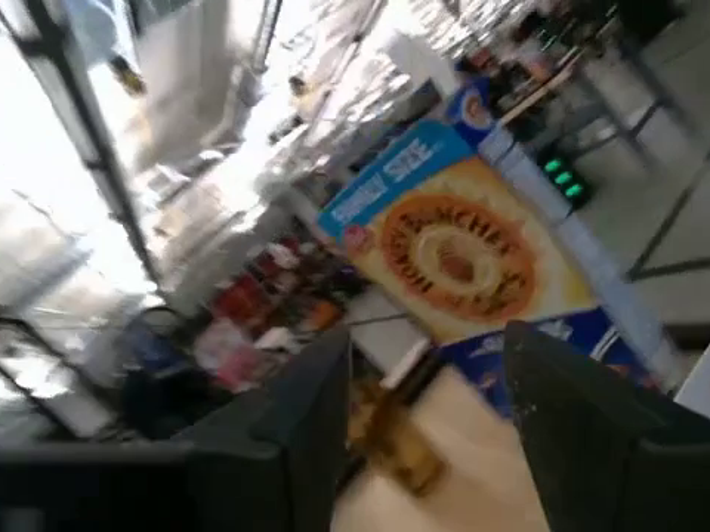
(1) What is the depth value of pixel (484, 429), in mm? Number only.
Solution: 571
(2) Could you estimate how far pixel (484, 303) is from the camera, in mm? Number only.
Solution: 442
(3) Which has the lower depth value, pixel (685, 429) or pixel (616, 40)?
Solution: pixel (685, 429)
(4) Which one is deeper in the image, pixel (567, 79) or pixel (435, 194)?
Solution: pixel (567, 79)
(5) What's the range from the camera to pixel (345, 423), in mm? Number only.
Solution: 93
